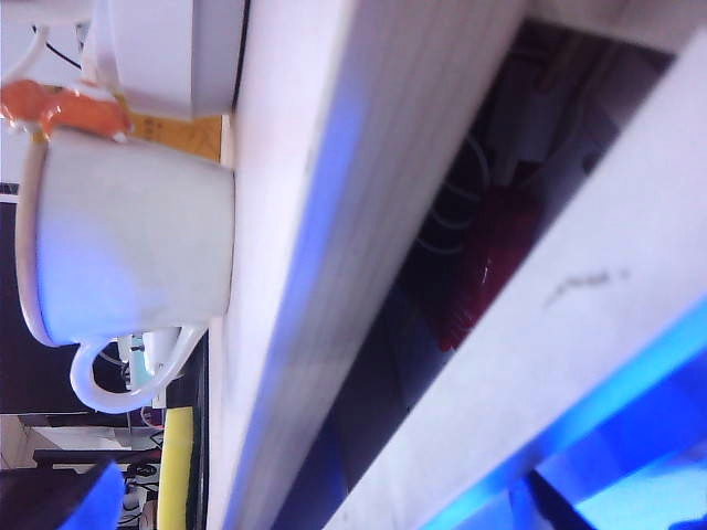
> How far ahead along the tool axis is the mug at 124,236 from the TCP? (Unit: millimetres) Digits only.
118
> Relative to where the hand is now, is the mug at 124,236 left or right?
left
